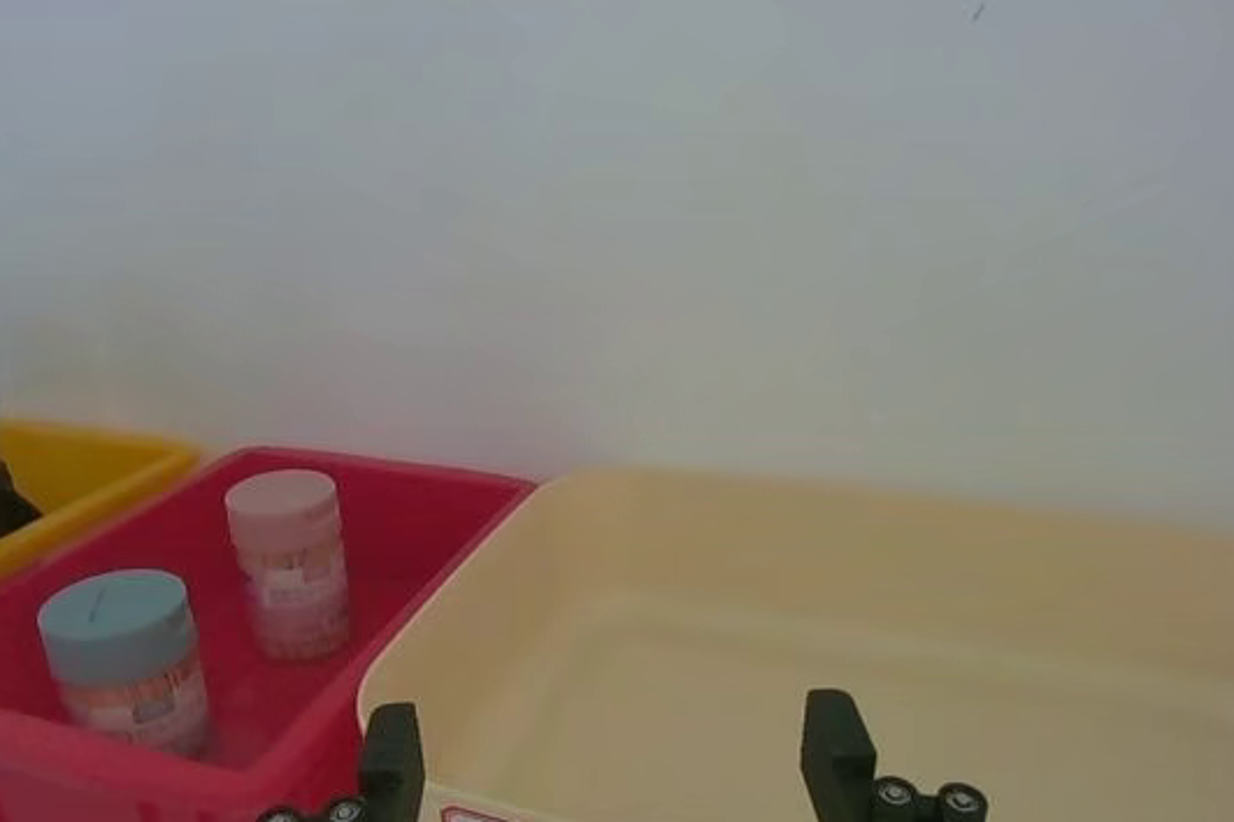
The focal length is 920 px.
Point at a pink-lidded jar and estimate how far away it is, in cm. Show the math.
Pixel: (280, 512)
Edge pixels: (277, 473), (304, 657)
Size in the image = √((304 − 277)² + (657 − 473)²) = 186 px
Physical size ≈ 8.8 cm
Depth = focal length × physical size ÷ size in the image = 920 × 8.8 ÷ 186 = 43.5 cm
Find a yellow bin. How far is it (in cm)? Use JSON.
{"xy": [77, 472], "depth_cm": 52.9}
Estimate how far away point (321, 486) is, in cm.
42.4
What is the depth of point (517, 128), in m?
0.41
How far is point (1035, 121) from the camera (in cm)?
35.5
